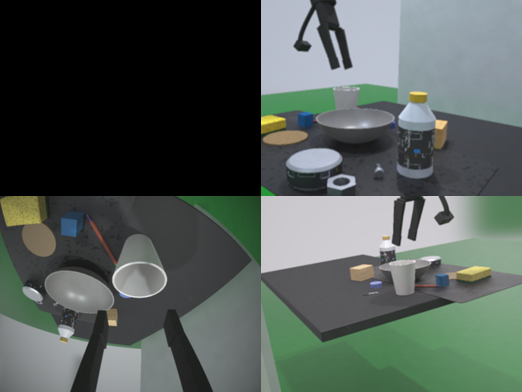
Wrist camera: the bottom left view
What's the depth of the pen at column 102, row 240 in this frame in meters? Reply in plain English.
The distance from the camera to the pen at column 102, row 240 is 0.208m.
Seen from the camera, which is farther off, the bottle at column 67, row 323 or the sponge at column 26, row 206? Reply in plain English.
Out of the bottle at column 67, row 323 and the sponge at column 26, row 206, the one further from the camera is the bottle.
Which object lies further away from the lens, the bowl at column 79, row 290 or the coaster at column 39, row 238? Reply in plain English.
Out of the bowl at column 79, row 290 and the coaster at column 39, row 238, the one further from the camera is the bowl.
